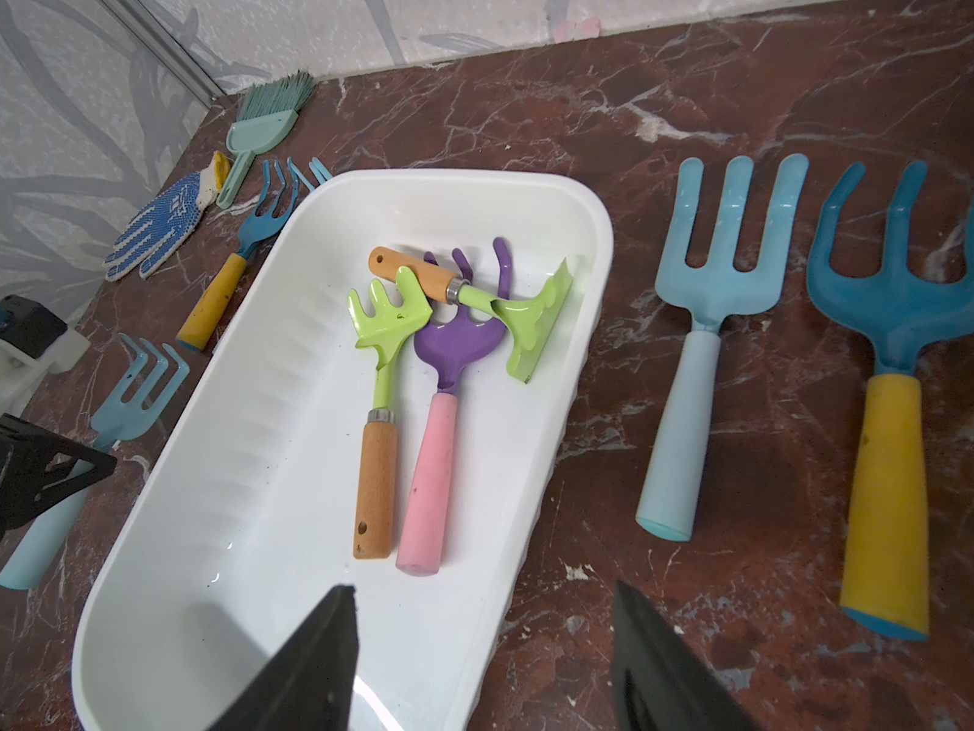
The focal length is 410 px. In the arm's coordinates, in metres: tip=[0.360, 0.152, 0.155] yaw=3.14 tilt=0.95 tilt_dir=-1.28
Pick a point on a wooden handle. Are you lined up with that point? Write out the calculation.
Wooden handle: pixel (380, 432)
Spot straight below the gripper: (585, 586)
Offset right in the picture: about -0.122 m
Offset up in the picture: about 0.085 m
Picture right, in the arm's axes = (cos(yaw), sin(yaw)) = (cos(3.14), sin(3.14)) = (-1.000, 0.002)
Picture up, in the arm's axes = (-sin(yaw), cos(yaw)) = (-0.002, -1.000)
Move = offset right * picture right + offset up * picture up = -0.122 * (-1.000, 0.002) + 0.085 * (-0.002, -1.000) = (0.122, -0.085) m
Target = tip + move = (0.360, 0.152) + (0.122, -0.085) = (0.482, 0.067) m
Distance to move = sqrt(0.122^2 + (-0.085)^2) = 0.149 m
Lined up (within 0.02 m)? 0.149 >= 0.02, so no
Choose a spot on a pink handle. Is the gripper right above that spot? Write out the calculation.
Pink handle: pixel (421, 541)
Spot straight below the gripper: (585, 586)
Offset right in the picture: about -0.085 m
Offset up in the picture: about 0.021 m
Picture right, in the arm's axes = (cos(yaw), sin(yaw)) = (cos(3.14), sin(3.14)) = (-1.000, 0.002)
Picture up, in the arm's axes = (-sin(yaw), cos(yaw)) = (-0.002, -1.000)
Move = offset right * picture right + offset up * picture up = -0.085 * (-1.000, 0.002) + 0.021 * (-0.002, -1.000) = (0.085, -0.021) m
Target = tip + move = (0.360, 0.152) + (0.085, -0.021) = (0.445, 0.131) m
Distance to move = sqrt(0.085^2 + (-0.021)^2) = 0.088 m
Lined up (within 0.02 m)? 0.088 >= 0.02, so no
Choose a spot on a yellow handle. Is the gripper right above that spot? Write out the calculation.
Yellow handle: pixel (884, 582)
Spot straight below the gripper: (585, 586)
Offset right in the picture: about 0.119 m
Offset up in the picture: about 0.004 m
Picture right, in the arm's axes = (cos(yaw), sin(yaw)) = (cos(3.14), sin(3.14)) = (-1.000, 0.002)
Picture up, in the arm's axes = (-sin(yaw), cos(yaw)) = (-0.002, -1.000)
Move = offset right * picture right + offset up * picture up = 0.119 * (-1.000, 0.002) + 0.004 * (-0.002, -1.000) = (-0.119, -0.004) m
Target = tip + move = (0.360, 0.152) + (-0.119, -0.004) = (0.241, 0.148) m
Distance to move = sqrt((-0.119)^2 + (-0.004)^2) = 0.119 m
Lined up (within 0.02 m)? 0.119 >= 0.02, so no
